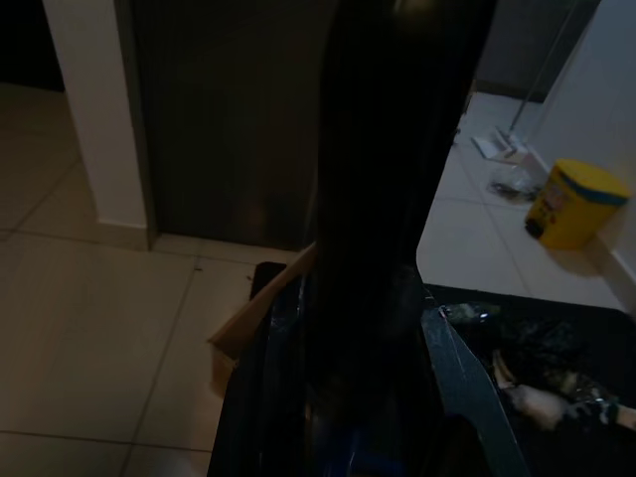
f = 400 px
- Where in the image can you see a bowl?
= can't see any bowl
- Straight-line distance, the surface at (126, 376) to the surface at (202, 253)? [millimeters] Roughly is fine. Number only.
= 408
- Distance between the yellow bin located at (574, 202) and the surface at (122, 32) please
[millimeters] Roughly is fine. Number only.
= 1441
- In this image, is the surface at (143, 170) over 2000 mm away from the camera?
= no
